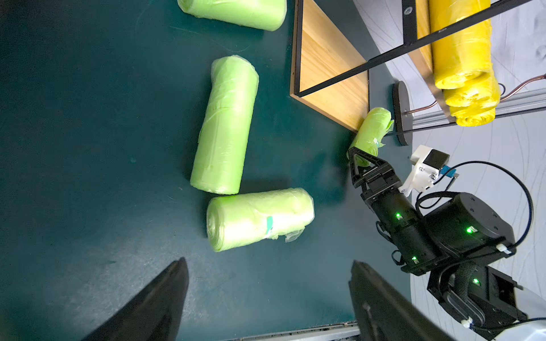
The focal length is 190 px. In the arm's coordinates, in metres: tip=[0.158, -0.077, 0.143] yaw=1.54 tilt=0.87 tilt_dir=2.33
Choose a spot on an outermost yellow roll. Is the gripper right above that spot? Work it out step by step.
Outermost yellow roll: pixel (461, 52)
Going straight down, the gripper lands at: (185, 227)
Error right in the picture: about 0.207 m
Error up in the picture: about 0.168 m
Picture right, in the arm's axes = (cos(yaw), sin(yaw)) = (cos(1.54), sin(1.54)) = (0.031, 1.000)
Picture up, in the arm's axes = (-sin(yaw), cos(yaw)) = (-1.000, 0.031)
Move = error right * picture right + error up * picture up = 0.207 * (0.031, 1.000) + 0.168 * (-1.000, 0.031) = (-0.162, 0.212) m
Goal = tip + move = (0.158, -0.077) + (-0.162, 0.212) = (-0.004, 0.135) m
Distance to move = sqrt((-0.162)^2 + 0.212^2) = 0.267 m
Lined up (within 0.02 m)? 0.267 >= 0.02, so no
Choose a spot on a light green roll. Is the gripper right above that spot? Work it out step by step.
Light green roll: pixel (245, 218)
Going straight down, the gripper lands at: (185, 227)
Error right in the picture: about 0.046 m
Error up in the picture: about 0.009 m
Picture right, in the arm's axes = (cos(yaw), sin(yaw)) = (cos(1.54), sin(1.54)) = (0.031, 1.000)
Picture up, in the arm's axes = (-sin(yaw), cos(yaw)) = (-1.000, 0.031)
Move = error right * picture right + error up * picture up = 0.046 * (0.031, 1.000) + 0.009 * (-1.000, 0.031) = (-0.008, 0.046) m
Goal = tip + move = (0.158, -0.077) + (-0.008, 0.046) = (0.150, -0.031) m
Distance to move = sqrt((-0.008)^2 + 0.046^2) = 0.047 m
Lined up (within 0.02 m)? 0.047 >= 0.02, so no
